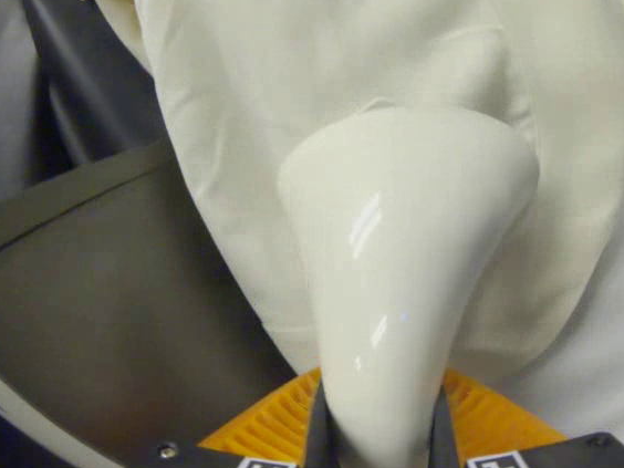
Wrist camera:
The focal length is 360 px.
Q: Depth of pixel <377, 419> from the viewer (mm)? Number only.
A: 93
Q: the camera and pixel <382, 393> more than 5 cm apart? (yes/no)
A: Yes.
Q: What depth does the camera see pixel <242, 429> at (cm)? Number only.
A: 9.2
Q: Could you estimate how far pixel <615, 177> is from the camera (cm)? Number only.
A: 11.9
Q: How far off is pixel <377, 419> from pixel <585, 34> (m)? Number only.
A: 0.191
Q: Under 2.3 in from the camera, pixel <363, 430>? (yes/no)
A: No.
